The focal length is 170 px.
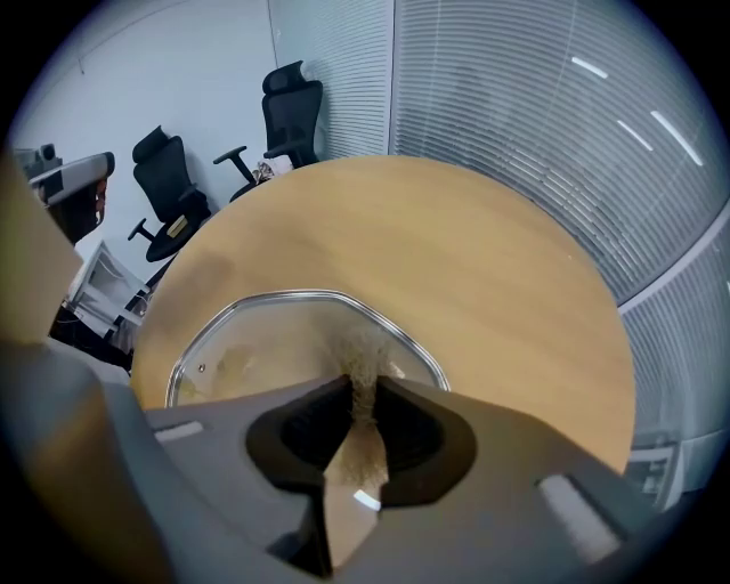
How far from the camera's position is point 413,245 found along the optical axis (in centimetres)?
22.9

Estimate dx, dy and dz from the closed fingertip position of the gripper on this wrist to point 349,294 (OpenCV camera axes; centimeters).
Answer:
(-1.1, -4.9, 8.0)

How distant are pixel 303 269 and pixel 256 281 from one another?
0.216ft

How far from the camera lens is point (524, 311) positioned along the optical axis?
6.88 inches

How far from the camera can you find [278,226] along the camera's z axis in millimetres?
257

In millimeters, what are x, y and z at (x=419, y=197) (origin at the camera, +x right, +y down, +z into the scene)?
(101, -179, 300)

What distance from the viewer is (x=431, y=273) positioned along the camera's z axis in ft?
0.671

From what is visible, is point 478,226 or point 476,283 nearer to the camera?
point 476,283

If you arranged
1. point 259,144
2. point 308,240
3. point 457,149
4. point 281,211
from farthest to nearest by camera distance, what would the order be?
1. point 259,144
2. point 457,149
3. point 281,211
4. point 308,240

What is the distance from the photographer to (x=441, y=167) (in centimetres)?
40.7

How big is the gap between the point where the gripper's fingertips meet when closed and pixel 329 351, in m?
0.057

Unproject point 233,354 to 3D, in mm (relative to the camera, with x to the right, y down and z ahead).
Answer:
(-140, 66, 149)

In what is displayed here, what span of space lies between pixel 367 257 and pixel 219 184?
1860 millimetres

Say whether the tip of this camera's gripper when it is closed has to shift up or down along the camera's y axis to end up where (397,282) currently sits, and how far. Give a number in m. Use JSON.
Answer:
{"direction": "up", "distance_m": 0.063}

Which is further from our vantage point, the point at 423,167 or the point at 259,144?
the point at 259,144

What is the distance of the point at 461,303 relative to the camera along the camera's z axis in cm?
18.2

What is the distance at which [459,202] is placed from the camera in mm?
299

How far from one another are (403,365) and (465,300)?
0.106 m

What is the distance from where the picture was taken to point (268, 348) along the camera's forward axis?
155mm

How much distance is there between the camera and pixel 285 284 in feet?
0.645

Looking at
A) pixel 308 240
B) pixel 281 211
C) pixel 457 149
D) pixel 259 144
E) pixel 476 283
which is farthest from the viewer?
pixel 259 144

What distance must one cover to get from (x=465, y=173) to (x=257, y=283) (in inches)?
22.28

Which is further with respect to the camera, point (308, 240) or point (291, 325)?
point (308, 240)

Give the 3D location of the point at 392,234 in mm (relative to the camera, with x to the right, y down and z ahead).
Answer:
(38, -82, 241)

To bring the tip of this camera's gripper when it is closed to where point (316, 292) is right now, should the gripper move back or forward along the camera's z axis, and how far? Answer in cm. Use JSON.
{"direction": "forward", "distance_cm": 7.7}

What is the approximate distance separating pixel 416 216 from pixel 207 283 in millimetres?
343

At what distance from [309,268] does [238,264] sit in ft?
0.377
